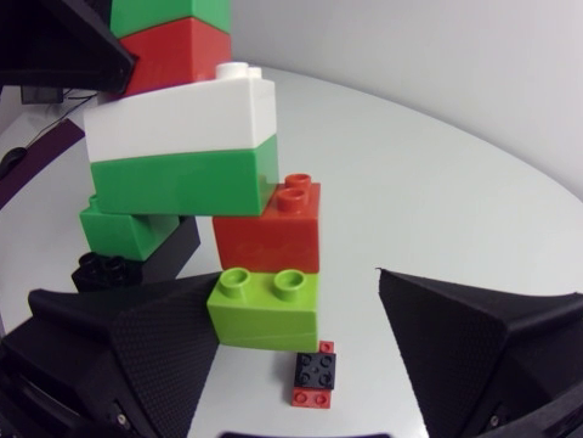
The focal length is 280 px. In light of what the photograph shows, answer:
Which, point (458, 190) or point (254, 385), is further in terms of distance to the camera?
point (458, 190)

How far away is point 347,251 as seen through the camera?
315 mm

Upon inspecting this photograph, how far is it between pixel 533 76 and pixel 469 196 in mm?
325

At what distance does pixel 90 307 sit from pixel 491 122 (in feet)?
2.261

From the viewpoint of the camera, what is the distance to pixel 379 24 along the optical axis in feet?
1.593

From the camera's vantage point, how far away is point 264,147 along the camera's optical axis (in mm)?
79

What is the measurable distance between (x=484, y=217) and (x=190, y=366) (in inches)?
16.64

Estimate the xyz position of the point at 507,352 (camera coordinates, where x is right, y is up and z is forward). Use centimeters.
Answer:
(4.4, -2.9, 4.0)

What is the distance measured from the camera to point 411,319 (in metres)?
0.085

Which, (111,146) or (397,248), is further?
(397,248)

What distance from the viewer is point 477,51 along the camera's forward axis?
1.285 feet

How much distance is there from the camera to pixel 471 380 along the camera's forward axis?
0.166 feet

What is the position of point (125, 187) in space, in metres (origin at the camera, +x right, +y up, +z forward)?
(-0.056, 0.010, 0.081)

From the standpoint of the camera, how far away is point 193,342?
79 millimetres

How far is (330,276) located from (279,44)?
0.678 metres

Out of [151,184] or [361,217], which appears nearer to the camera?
[151,184]

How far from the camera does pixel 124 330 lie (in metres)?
0.052

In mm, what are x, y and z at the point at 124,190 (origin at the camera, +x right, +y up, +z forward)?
(-57, 9, 81)

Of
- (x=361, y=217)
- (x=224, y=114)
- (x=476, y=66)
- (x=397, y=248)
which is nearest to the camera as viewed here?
(x=224, y=114)

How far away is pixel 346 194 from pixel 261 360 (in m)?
0.244

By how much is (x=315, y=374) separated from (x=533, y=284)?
12.67 inches

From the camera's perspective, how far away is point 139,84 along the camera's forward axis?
6.5cm

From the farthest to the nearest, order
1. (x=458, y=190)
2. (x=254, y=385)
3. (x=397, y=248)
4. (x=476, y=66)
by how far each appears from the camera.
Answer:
1. (x=476, y=66)
2. (x=458, y=190)
3. (x=397, y=248)
4. (x=254, y=385)
